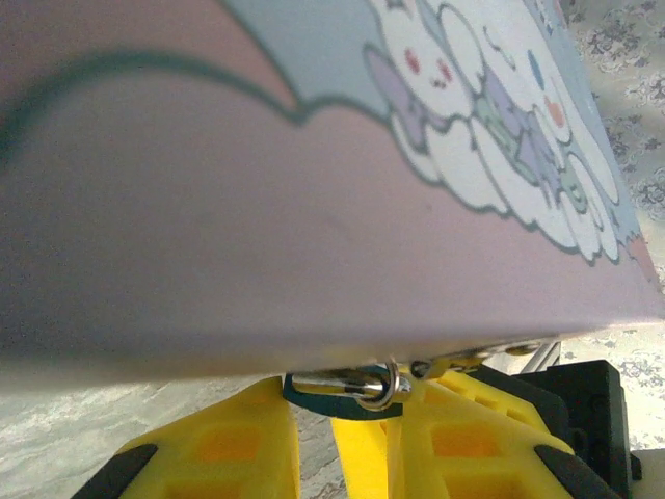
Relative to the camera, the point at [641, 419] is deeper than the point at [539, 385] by 37 cm.
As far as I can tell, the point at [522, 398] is 13 cm from the camera.
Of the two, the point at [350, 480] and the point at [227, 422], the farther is the point at [350, 480].
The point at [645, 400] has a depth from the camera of 52 cm.
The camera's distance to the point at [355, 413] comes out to 8 cm.
